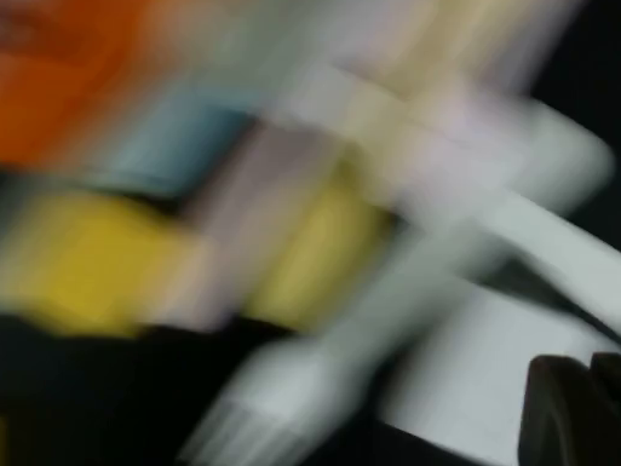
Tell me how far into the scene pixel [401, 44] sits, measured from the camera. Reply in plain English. In this image, the depth of pixel [401, 44] is roughly 25.5 cm.
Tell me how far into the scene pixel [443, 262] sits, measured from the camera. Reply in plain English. In this image, the depth of pixel [443, 262] is roughly 25.6 cm.
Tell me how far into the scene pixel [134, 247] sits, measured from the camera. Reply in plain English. In this image, the depth of pixel [134, 247] is roughly 24.9 cm.
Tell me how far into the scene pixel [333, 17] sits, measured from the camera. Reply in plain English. In this image, the depth of pixel [333, 17] is roughly 25.5 cm.
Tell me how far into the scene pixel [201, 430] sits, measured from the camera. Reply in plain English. In this image, the depth of pixel [201, 430] is roughly 26.1 cm.
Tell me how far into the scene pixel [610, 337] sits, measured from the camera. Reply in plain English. In this image, the depth of pixel [610, 337] is roughly 25.6 cm.
